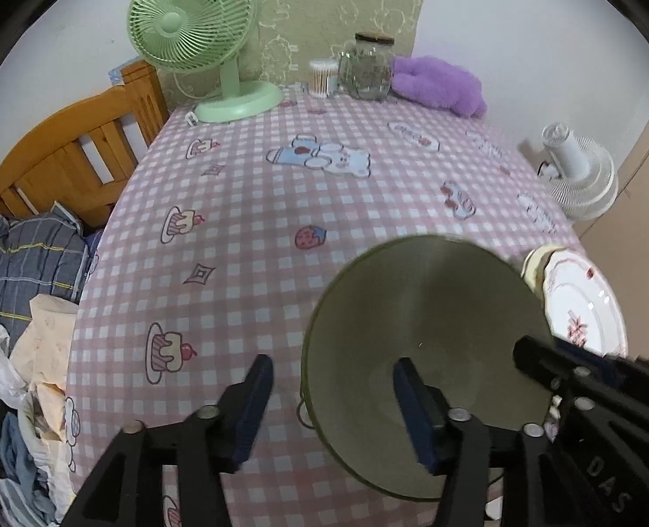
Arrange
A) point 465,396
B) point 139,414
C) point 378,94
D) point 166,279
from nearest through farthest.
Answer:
point 465,396 < point 139,414 < point 166,279 < point 378,94

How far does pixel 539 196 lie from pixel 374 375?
441 millimetres

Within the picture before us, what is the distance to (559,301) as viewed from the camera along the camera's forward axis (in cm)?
20.0

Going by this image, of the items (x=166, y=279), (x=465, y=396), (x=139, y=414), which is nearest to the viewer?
(x=465, y=396)

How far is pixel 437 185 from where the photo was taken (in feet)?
1.04

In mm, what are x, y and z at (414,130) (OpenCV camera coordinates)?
(147, -227, 396)

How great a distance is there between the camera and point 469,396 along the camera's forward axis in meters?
0.12

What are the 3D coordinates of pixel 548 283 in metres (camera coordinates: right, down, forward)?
(0.206, 0.012, 0.185)

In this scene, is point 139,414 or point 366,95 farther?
point 366,95

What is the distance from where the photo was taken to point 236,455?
0.06 metres

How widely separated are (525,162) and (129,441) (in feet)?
2.07

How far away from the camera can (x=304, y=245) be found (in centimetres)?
25.4

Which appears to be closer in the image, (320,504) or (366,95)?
(320,504)

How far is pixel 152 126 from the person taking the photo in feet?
1.57

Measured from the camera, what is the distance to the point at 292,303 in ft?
0.73

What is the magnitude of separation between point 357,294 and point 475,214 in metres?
0.25

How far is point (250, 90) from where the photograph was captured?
16.85 inches

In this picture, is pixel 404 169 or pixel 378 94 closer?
pixel 404 169

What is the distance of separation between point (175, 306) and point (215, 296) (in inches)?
1.59

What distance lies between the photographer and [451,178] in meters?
0.33

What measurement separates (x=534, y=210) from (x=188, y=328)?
0.47m

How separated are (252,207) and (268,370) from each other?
0.701 feet

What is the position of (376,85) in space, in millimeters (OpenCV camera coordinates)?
(94, -340, 424)
